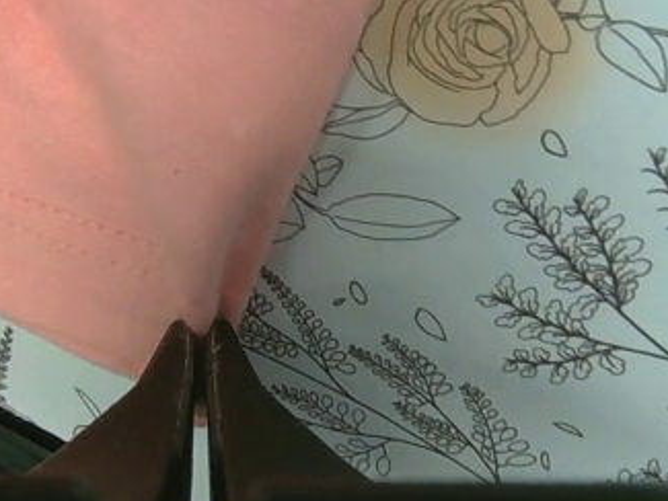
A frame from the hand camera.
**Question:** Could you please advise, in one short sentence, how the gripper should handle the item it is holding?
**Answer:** Keep a gentle but firm grip near the edge and lift slowly so that the fabric doesn't slip or stretch.

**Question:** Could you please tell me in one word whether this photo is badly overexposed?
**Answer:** No

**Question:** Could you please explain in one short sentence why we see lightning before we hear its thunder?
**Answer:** Light travels much faster through air than sound does.

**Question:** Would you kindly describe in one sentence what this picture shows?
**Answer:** A dark two-fingered gripper is pinching a piece of pink fabric with a stitched hem, above a pale surface decorated with line drawings of leaves and a rose.

**Question:** The spot at <346, 376> and the spot at <235, 424>: which of them is farther from the lens?
**Answer:** the spot at <346, 376>

**Question:** I want to know how far the pink t-shirt at <27, 5> is from the camera.
**Answer:** 126 mm

